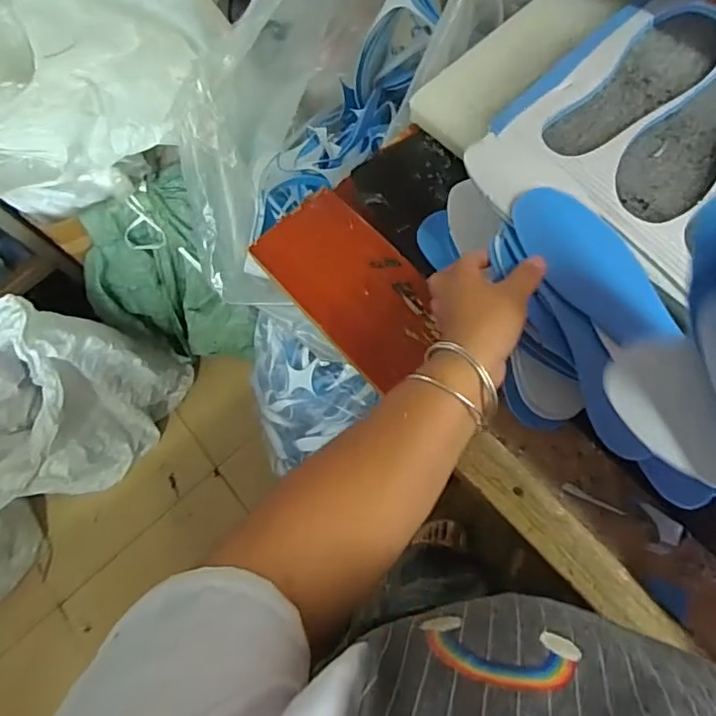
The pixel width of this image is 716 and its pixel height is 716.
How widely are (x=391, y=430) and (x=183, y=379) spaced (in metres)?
1.353

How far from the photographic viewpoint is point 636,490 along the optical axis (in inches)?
18.43

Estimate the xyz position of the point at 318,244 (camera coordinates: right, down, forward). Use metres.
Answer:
(-0.040, -0.123, 0.589)

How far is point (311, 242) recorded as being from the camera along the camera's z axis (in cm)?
59.1

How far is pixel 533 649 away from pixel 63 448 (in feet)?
4.726

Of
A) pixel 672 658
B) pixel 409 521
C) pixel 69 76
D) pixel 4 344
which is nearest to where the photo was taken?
pixel 672 658

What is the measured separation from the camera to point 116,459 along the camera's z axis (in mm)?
1561

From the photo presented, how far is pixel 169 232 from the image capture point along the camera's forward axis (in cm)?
125.8

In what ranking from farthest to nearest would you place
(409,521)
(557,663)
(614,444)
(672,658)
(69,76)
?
(69,76) > (614,444) > (409,521) > (672,658) > (557,663)

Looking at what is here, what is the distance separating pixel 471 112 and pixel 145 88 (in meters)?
0.672

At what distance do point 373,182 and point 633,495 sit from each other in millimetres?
389

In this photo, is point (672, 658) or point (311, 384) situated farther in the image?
point (311, 384)

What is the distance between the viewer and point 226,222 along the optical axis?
68.3 cm

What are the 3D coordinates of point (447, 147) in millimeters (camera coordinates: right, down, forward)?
(104, -243, 616)

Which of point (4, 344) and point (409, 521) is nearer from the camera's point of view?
point (409, 521)

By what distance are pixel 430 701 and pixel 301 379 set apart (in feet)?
3.038

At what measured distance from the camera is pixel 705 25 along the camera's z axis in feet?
1.835

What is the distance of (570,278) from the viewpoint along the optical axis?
0.465 meters

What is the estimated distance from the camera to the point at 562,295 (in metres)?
0.461

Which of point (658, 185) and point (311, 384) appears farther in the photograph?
point (311, 384)

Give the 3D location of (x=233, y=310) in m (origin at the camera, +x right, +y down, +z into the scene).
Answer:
(-0.298, -0.127, 1.395)

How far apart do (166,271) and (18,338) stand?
0.339 m

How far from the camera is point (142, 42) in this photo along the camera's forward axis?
0.952 meters
